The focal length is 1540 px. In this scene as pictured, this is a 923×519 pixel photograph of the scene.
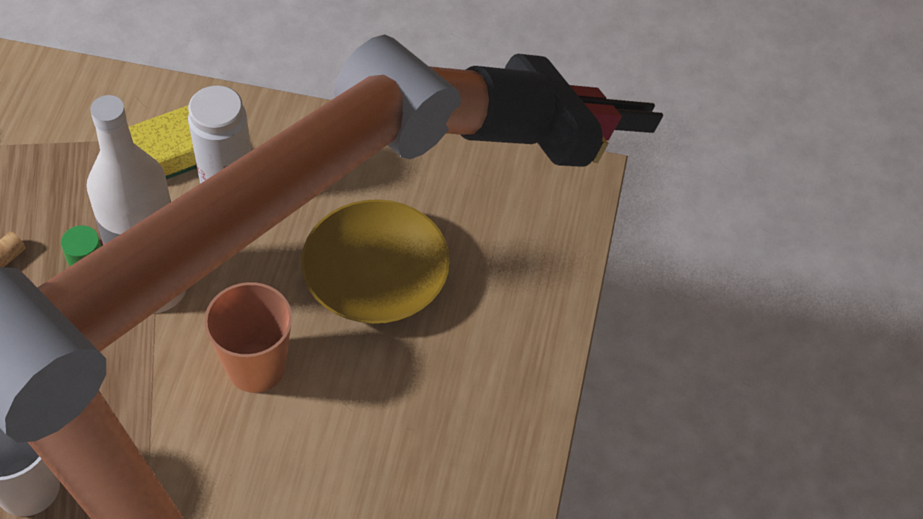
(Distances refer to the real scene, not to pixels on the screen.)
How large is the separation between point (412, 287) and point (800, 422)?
1.138 metres

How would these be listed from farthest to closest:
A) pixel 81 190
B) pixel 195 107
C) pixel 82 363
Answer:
pixel 81 190, pixel 195 107, pixel 82 363

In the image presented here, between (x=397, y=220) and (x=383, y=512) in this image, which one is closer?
(x=383, y=512)

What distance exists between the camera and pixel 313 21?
304.0 cm

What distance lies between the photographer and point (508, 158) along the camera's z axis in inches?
69.55

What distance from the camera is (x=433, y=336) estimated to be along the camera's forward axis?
1633 mm

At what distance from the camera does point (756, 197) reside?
9.308 ft

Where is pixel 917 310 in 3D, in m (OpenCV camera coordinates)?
(0.804, 0.090, 2.712)

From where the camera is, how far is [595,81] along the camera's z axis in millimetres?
2978

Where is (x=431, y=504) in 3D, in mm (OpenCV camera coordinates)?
(-30, 243, 1528)

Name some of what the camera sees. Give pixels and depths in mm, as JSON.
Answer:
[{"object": "cylinder", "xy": [79, 243], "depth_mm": 1649}, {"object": "jar", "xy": [218, 129], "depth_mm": 1610}]

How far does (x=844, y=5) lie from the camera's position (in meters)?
3.106

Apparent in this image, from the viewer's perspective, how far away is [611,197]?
68.52 inches

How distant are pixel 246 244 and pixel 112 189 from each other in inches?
19.34

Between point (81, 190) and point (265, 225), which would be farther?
point (81, 190)

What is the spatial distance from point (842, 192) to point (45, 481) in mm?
1801

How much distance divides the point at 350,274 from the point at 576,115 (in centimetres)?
48.3

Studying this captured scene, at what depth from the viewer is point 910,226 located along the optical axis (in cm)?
281.1
